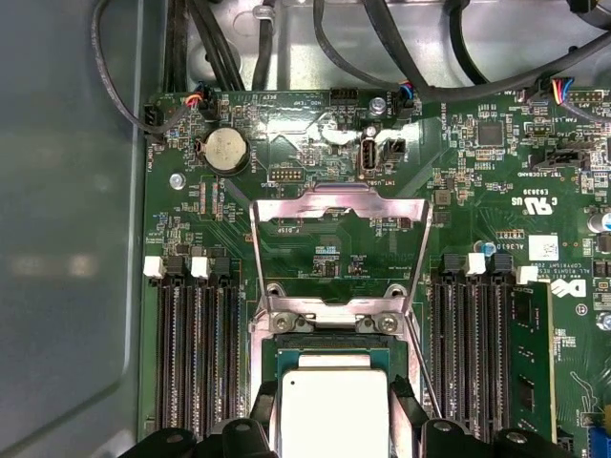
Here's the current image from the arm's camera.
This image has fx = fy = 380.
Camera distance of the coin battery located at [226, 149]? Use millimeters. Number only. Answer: 173
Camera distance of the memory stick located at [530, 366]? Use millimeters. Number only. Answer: 147
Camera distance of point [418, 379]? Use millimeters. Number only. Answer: 167
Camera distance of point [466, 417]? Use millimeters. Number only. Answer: 164
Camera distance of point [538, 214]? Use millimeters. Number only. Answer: 171
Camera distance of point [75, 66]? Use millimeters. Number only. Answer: 135
